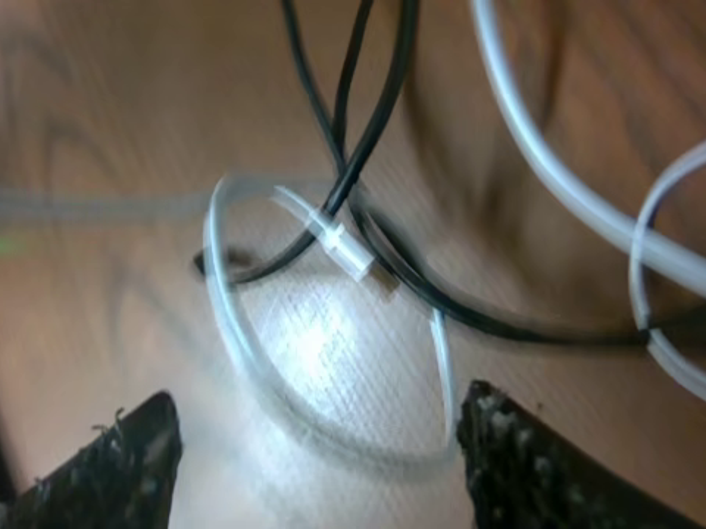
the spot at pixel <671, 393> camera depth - 6.4 inches
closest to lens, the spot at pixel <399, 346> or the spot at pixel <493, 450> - the spot at pixel <493, 450>
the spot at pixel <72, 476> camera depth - 2.3 inches
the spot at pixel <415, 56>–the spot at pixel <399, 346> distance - 4.7 inches
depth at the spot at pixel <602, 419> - 6.7 inches
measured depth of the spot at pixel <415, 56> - 7.7 inches
